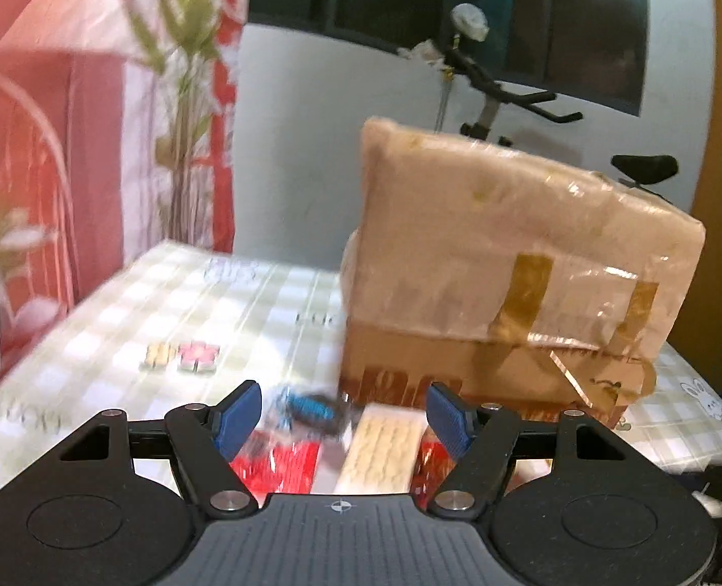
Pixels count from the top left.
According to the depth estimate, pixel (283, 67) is 1049 mm from the camera.
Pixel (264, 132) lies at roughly 1114 mm from the camera.
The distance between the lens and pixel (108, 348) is 320 mm.
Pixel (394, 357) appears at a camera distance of 280 mm.
